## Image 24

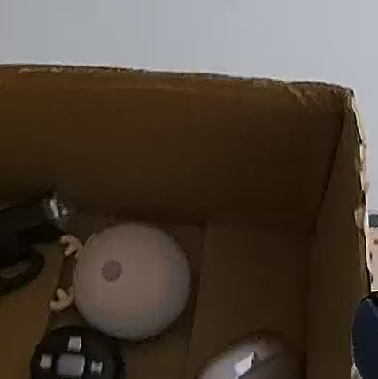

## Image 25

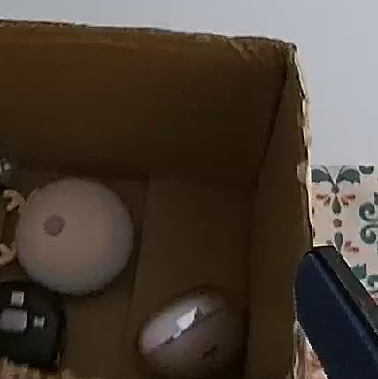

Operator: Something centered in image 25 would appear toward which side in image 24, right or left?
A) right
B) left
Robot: A) right
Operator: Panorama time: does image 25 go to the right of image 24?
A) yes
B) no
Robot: A) yes
